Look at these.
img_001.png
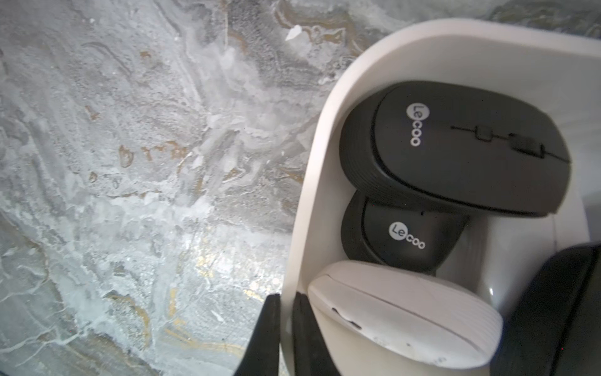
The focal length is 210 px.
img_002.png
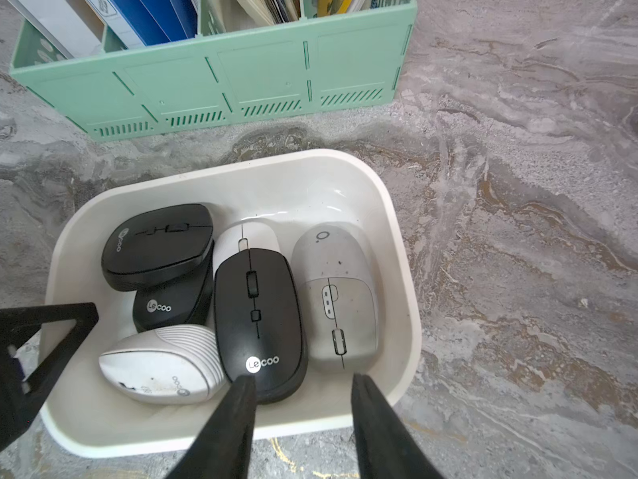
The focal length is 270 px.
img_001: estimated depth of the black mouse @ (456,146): 9 centimeters
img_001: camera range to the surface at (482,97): 9 centimeters
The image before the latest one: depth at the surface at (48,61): 18 centimeters
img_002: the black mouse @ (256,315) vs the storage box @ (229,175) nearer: The black mouse
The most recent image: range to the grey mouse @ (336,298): 19 centimeters
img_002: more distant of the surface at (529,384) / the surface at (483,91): The surface at (483,91)
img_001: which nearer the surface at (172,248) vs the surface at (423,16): The surface at (423,16)
